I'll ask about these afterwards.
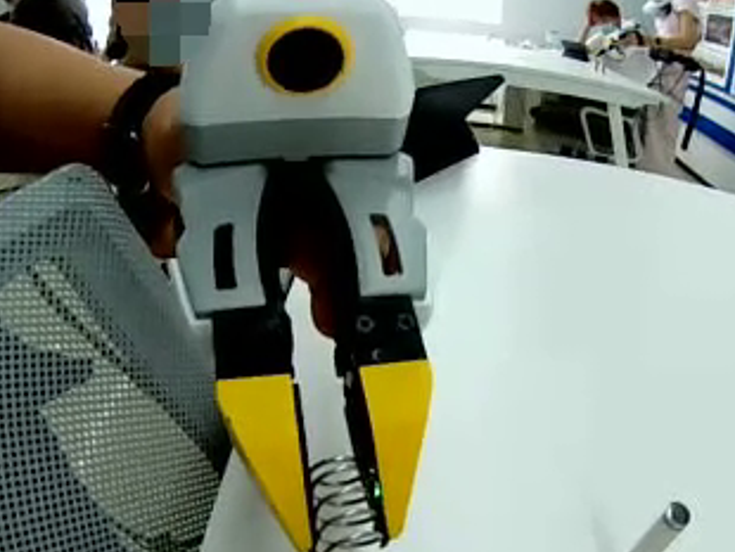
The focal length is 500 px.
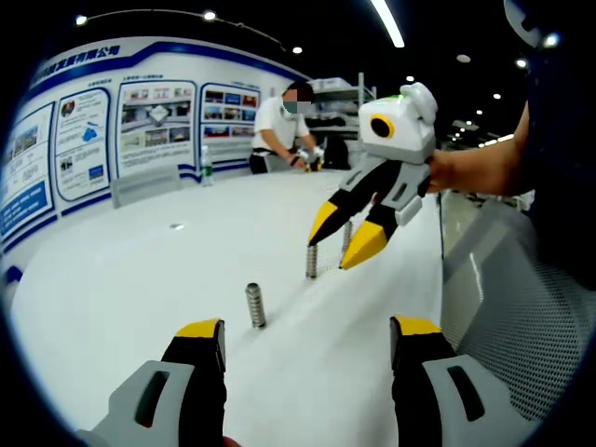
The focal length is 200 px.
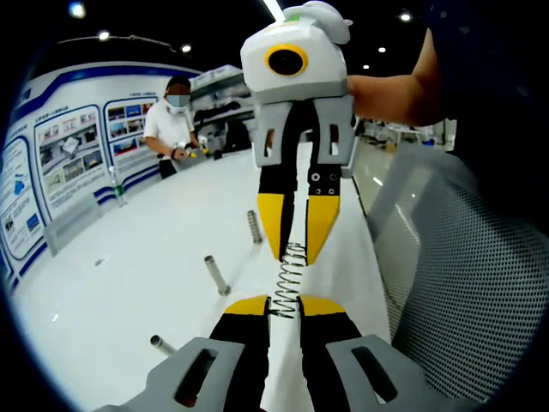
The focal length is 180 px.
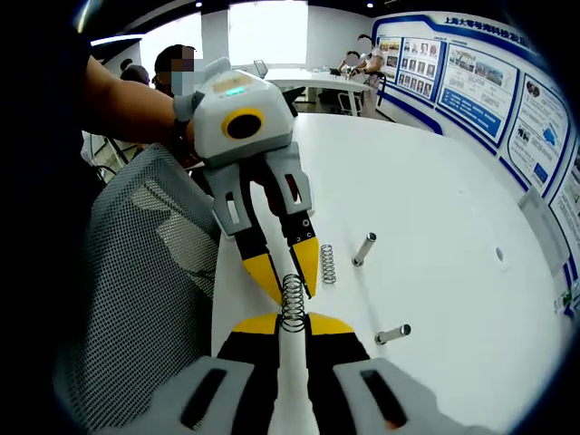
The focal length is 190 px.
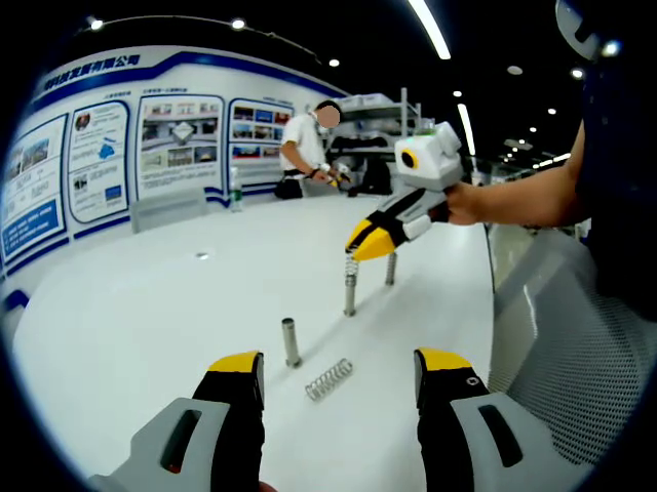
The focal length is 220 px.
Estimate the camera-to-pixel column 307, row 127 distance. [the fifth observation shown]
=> 1415mm
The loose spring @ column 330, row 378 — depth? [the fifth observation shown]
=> 179mm
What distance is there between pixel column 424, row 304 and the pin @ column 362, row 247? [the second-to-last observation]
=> 129mm
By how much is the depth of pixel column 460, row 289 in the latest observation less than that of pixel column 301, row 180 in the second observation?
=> 777mm
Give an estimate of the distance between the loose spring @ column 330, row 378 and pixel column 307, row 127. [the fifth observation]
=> 1626mm
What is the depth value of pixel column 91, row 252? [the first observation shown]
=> 213mm
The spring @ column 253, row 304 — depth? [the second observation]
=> 180mm
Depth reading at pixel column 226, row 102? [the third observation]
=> 2131mm
